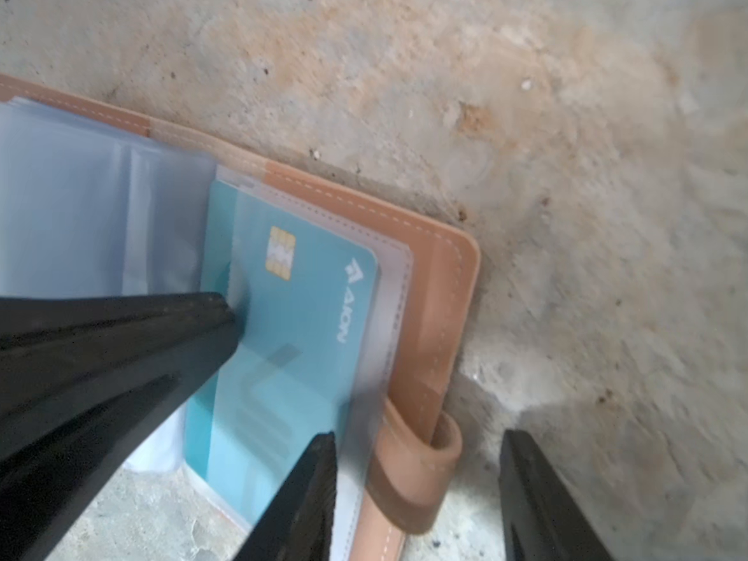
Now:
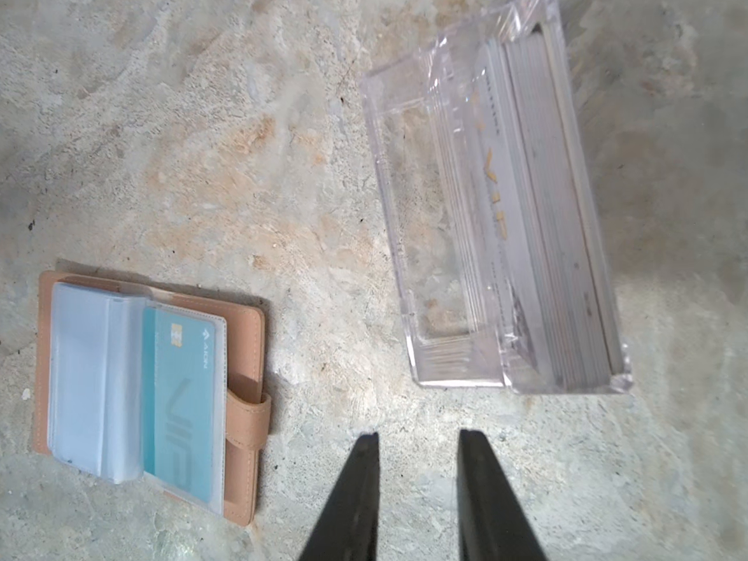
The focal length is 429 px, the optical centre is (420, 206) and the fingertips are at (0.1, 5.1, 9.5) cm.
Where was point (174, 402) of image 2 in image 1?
[259, 379]
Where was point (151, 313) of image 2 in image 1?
[228, 194]
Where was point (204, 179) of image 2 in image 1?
out of view
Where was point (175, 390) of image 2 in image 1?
[264, 360]
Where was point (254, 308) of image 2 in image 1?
[455, 236]
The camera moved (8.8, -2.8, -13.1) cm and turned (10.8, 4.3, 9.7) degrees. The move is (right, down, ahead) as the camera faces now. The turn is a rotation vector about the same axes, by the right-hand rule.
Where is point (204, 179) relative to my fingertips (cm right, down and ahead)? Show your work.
Same point in image 1: out of view, so can't triangulate
Estimated depth ≈ 23.8 cm
Right of the camera = (x − centre x) × depth / focal length = (204 − 420) × 23.8 / 429 = -12.0 cm
Down from the camera = (y − centre y) × depth / focal length = (179 − 206) × 23.8 / 429 = -1.5 cm
From the fingertips = (right, down, depth) − fingertips = (-12.0, -1.5, 23.8) − (0.1, 5.1, 9.5) = (-12.1, -6.6, 14.3) cm
Would closing now pinch that exact spot? no
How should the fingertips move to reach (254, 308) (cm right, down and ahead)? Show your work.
Same point in image 1: (455, 236)
Lens distortion: small
Corrected for the turn = (455, 236) rotated by (-10.8, -4.3, -9.7) degrees = (435, 315)
Parallax in x = 435 − 254 = 181 px
Pixels from centre = 435 − 420 = 15 px
Depth = (focal length × move right − pixels from centre × move ahead) / parallax = (429 × 8.8 − 15 × (-13.1)) / 181 = (3775.2 − (-196.5)) / 181 = 3971.7 / 181 = 21.9 cm
Right of the camera ≈ -8.5 cm
Down from the camera ≈ 4.8 cm
From the fingertips = (right, down, depth) − fingertips = (-8.5, 4.8, 21.9) − (0.1, 5.1, 9.5) = (-8.6, -0.3, 12.4) cm
Would closing now pinch that exact spot? no
